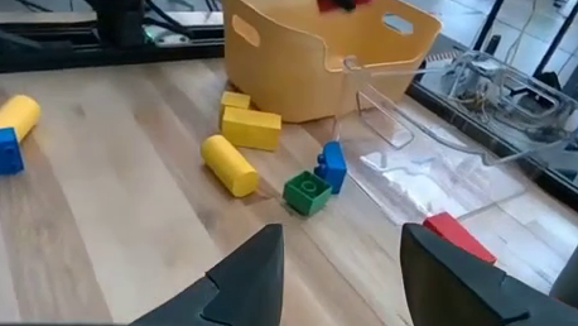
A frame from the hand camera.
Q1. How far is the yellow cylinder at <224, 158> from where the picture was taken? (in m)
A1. 0.381 metres

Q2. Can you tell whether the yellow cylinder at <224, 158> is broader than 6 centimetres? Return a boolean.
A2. False

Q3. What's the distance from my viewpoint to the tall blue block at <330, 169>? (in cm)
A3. 39.3 centimetres

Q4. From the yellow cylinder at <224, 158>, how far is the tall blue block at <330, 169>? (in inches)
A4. 3.9 inches

